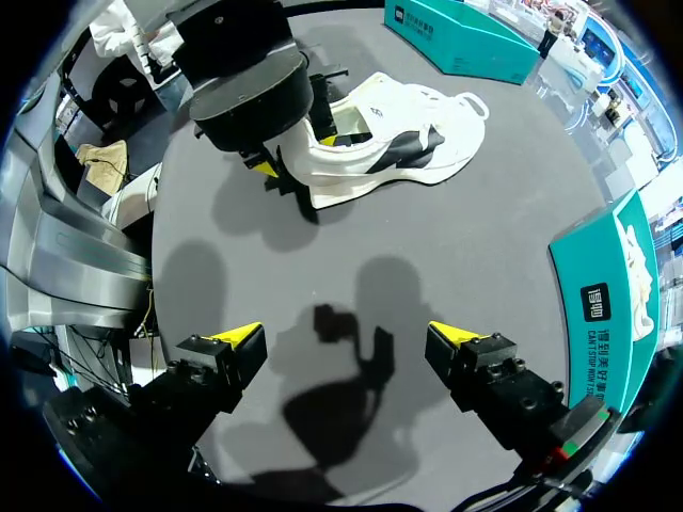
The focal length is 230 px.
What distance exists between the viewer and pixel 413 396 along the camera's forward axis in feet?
0.69

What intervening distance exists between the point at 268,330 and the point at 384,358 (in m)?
0.14

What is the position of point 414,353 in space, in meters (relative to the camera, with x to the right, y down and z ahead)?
(0.076, 0.120, 0.225)

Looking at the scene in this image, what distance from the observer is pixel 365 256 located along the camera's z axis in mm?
257

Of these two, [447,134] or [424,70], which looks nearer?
[447,134]

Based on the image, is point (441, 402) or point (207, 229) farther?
point (207, 229)

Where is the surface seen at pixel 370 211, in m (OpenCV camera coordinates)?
(0.030, -0.042, 0.272)

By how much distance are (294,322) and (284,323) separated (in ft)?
0.04

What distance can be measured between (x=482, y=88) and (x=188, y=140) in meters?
0.64

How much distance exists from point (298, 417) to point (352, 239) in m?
0.23

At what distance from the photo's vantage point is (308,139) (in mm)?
195

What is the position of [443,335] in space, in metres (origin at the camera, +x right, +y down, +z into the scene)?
(0.045, 0.041, 0.092)

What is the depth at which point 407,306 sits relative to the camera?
240mm

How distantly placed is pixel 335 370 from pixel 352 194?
0.678ft

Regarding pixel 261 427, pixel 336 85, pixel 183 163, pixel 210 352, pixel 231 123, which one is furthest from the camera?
pixel 336 85

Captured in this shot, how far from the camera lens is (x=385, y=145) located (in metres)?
0.21

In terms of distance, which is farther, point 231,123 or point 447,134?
point 447,134

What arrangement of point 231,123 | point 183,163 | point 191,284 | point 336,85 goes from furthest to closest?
1. point 336,85
2. point 183,163
3. point 191,284
4. point 231,123

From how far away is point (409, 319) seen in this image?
9.30 inches

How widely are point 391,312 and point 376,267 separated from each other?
0.175 feet

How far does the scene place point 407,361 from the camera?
22.3cm

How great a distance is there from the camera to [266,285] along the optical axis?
251 mm

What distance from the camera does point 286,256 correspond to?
0.853 ft
